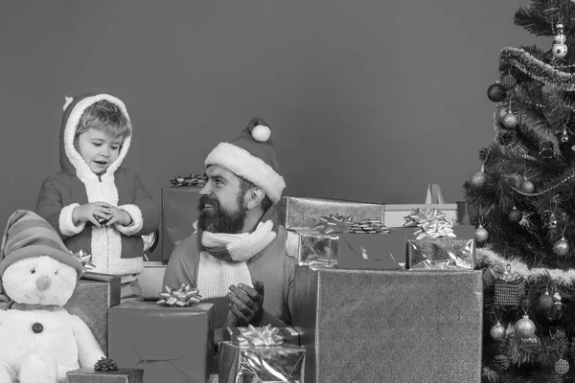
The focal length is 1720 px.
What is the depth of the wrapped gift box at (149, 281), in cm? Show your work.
Edges: (151, 261), (151, 299)
Real size ≈ 14.9 cm
Apparent size = 299 − 261 = 38 px
Distance = focal length × real size ÷ apparent size = 1720 × 14.9 ÷ 38 = 674.4 cm
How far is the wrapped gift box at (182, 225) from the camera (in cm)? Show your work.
Edges: (167, 187), (166, 262)
Real size ≈ 29.6 cm
Apparent size = √((167 − 166)² + (262 − 187)²) = 75 px
Distance = focal length × real size ÷ apparent size = 1720 × 29.6 ÷ 75 = 678.8 cm
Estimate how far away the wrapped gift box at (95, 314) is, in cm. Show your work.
Edges: (120, 278), (102, 351)
Real size ≈ 23.8 cm
Apparent size = √((120 − 102)² + (351 − 278)²) = 75 px
Distance = focal length × real size ÷ apparent size = 1720 × 23.8 ÷ 75 = 545.8 cm
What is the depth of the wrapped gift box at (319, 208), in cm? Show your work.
Edges: (280, 211), (384, 211)
Real size ≈ 37.5 cm
Apparent size = 384 − 280 = 104 px
Distance = focal length × real size ÷ apparent size = 1720 × 37.5 ÷ 104 = 620.2 cm
